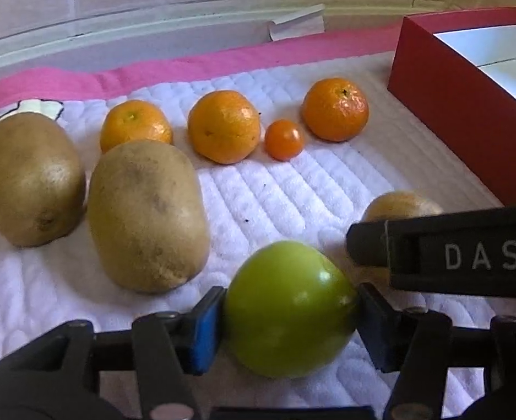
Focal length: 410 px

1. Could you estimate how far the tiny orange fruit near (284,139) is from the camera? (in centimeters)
22
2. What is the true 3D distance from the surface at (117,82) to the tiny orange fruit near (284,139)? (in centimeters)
13
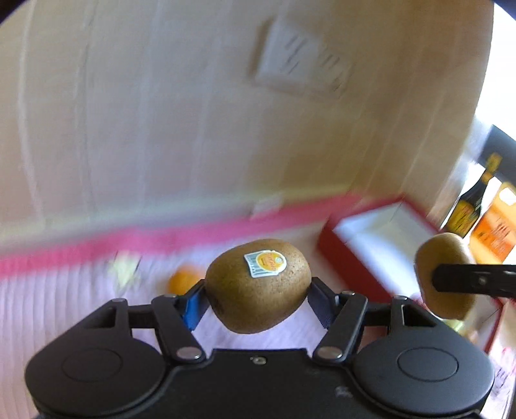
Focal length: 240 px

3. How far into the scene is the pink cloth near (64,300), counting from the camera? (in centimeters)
17
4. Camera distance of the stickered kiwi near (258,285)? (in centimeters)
11
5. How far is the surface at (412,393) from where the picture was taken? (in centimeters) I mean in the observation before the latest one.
6
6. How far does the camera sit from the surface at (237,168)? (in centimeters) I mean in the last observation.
35
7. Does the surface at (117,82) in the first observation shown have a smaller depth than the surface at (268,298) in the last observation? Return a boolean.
False
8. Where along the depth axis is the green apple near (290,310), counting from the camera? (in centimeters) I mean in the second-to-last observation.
12
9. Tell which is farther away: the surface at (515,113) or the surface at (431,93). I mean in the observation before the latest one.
surface at (431,93)
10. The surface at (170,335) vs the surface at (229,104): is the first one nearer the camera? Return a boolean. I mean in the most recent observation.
True
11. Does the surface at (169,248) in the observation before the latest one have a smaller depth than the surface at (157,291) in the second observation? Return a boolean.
True
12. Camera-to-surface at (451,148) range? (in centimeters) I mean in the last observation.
31
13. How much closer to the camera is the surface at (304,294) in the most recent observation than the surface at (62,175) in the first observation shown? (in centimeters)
3
